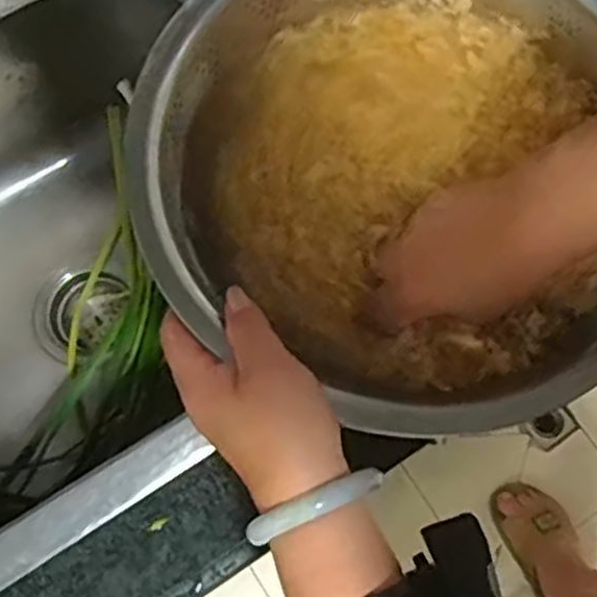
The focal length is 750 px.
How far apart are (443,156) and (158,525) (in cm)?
29.3

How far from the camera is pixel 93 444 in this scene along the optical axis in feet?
2.075

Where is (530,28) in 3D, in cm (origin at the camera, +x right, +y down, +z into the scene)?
(15.6, -18.0, 49.5)

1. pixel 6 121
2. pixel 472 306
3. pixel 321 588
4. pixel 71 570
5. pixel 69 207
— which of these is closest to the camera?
pixel 321 588

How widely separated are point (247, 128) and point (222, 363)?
171mm

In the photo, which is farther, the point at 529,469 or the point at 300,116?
the point at 529,469

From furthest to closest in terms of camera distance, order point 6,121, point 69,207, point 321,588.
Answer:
point 69,207 → point 6,121 → point 321,588

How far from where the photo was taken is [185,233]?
0.440 m

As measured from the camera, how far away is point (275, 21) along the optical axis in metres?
0.501

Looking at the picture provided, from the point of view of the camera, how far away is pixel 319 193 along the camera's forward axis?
1.541 ft

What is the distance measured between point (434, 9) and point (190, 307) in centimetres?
27.2

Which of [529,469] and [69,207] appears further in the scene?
[529,469]

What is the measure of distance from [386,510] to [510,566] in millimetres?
236

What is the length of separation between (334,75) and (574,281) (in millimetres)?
205

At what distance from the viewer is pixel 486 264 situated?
0.395m

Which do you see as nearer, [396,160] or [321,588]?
[321,588]

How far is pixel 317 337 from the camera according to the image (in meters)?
0.442

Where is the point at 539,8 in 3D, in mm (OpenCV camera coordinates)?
(160, -192, 491)

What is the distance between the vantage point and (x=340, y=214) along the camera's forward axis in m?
0.464

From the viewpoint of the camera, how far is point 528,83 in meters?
0.483

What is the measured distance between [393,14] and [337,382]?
0.844 ft

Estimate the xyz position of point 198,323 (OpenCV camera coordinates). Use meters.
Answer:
(-0.053, 0.013, 0.405)

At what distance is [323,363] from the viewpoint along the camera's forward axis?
436 mm
